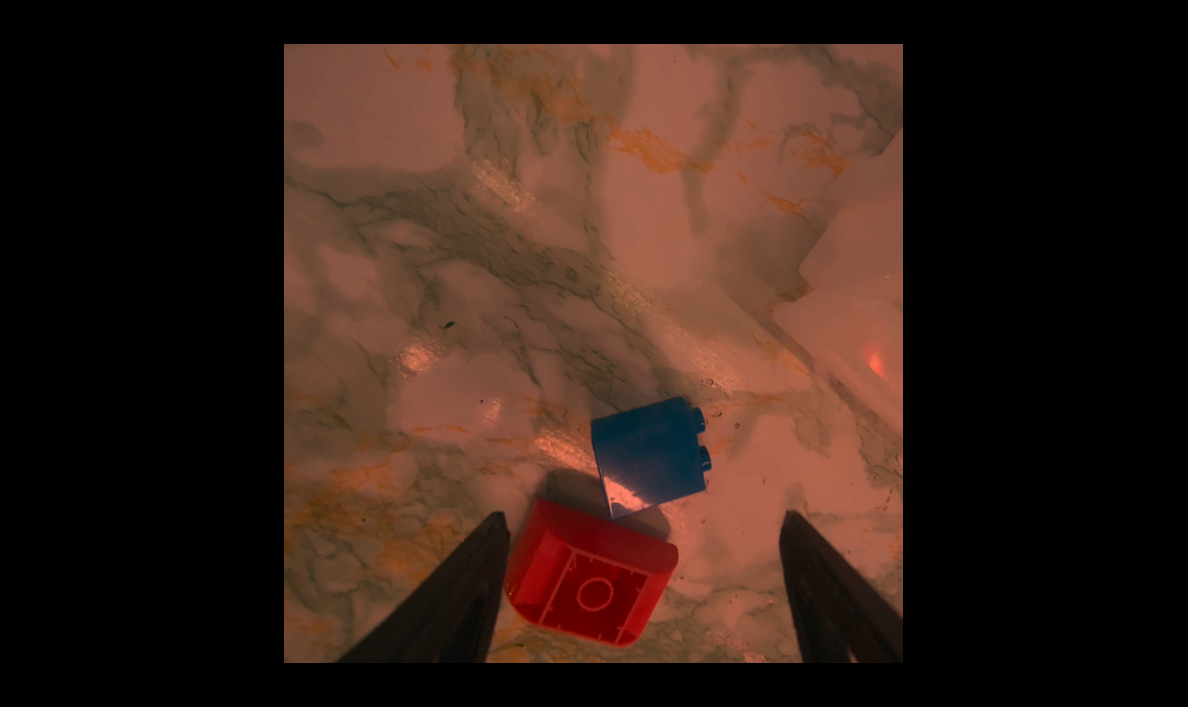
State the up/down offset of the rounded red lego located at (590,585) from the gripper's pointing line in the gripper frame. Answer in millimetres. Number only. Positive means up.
-48
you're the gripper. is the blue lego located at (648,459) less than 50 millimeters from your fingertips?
yes
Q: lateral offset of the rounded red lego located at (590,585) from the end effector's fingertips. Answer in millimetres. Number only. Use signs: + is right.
-18
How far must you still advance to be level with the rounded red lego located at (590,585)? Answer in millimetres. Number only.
14
